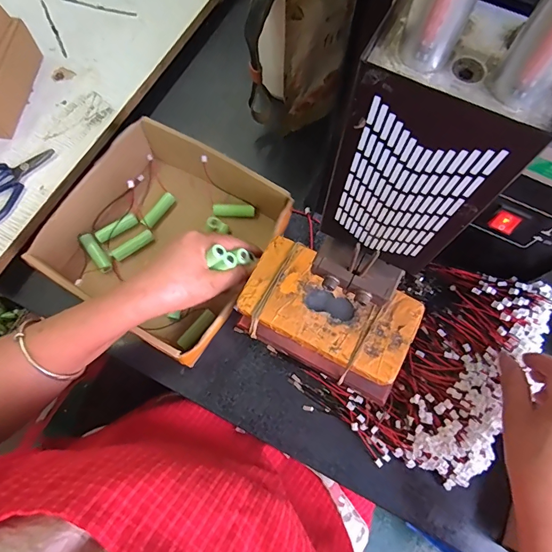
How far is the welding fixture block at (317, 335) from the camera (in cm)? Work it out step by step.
Opposite edges: (249, 278), (406, 356)
True size ≈ 15.7 cm
Apparent size = √((406 − 249)² + (356 − 278)²) = 175 px
Focal length ≈ 400 px
Depth = focal length × true size ÷ apparent size = 400 × 15.7 ÷ 175 = 35.9 cm
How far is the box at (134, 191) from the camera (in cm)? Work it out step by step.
Opposite edges: (60, 204), (230, 316)
True size ≈ 22.1 cm
Apparent size = √((230 − 60)² + (316 − 204)²) = 204 px
Depth = focal length × true size ÷ apparent size = 400 × 22.1 ÷ 204 = 43.3 cm
